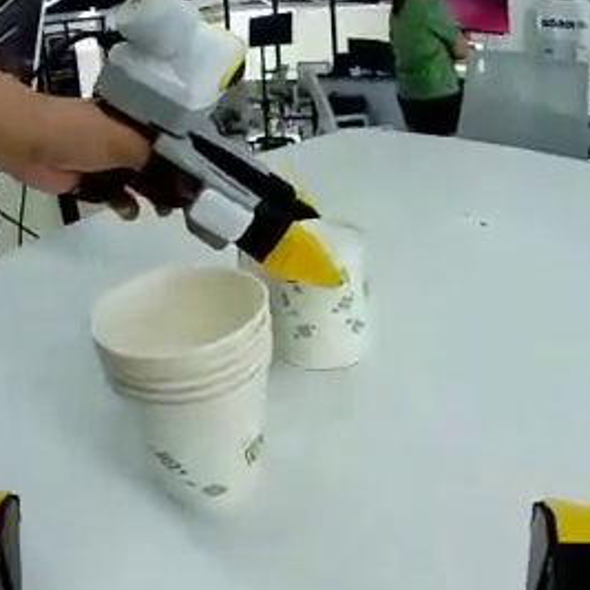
Prompt: For a two-finger grasp, how wide is the cup at column 164, row 321? Round it.
Response: about 6 centimetres

Prompt: Along the viewing direction, how far away is the cup at column 164, row 321? Round it.
Response: about 21 centimetres

